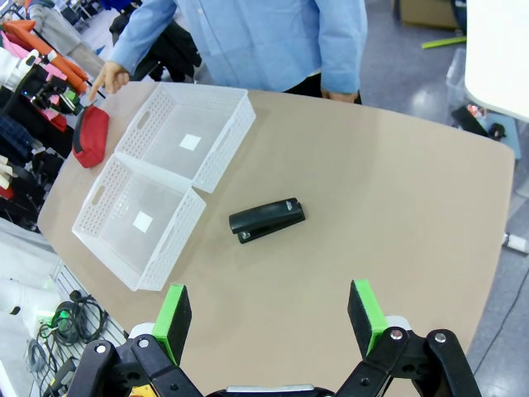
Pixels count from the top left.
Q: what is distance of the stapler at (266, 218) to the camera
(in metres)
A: 0.464m.
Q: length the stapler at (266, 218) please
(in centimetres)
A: 11.6cm.
